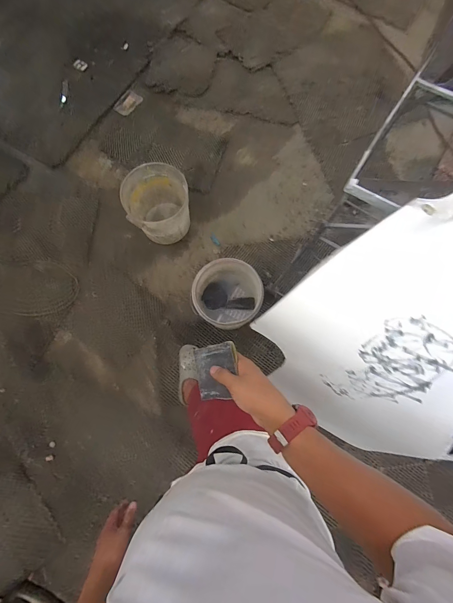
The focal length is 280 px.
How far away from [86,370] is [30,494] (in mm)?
575

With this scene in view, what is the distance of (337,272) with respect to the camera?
0.56 metres

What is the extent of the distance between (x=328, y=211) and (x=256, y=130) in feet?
2.15

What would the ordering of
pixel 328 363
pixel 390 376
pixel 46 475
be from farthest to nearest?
1. pixel 46 475
2. pixel 328 363
3. pixel 390 376

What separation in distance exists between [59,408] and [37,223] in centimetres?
98.7

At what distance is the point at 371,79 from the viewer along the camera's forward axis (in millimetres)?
1723

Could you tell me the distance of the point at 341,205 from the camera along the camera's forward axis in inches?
65.40

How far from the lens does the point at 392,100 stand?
1.65 m

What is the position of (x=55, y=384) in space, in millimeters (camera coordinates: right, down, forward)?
(-844, 409, 1407)

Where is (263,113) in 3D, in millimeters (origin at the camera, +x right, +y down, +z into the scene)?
(225, -1152, 1746)

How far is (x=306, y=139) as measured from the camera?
1714 mm

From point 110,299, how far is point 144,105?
120.6 cm

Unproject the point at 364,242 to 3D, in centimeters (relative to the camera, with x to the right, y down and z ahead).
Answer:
(26.2, -11.1, 53.9)

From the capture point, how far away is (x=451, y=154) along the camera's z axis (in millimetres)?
1692

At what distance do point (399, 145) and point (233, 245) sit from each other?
1239 millimetres

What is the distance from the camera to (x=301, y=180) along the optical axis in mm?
1691

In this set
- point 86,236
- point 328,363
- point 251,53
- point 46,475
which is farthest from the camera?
point 251,53

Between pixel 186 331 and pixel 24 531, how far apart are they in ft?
3.66

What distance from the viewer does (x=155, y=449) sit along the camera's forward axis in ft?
4.38

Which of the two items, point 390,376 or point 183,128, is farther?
point 183,128

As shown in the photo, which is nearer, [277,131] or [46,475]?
[46,475]

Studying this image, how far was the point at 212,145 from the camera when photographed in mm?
1695

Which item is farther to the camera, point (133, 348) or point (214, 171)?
point (214, 171)
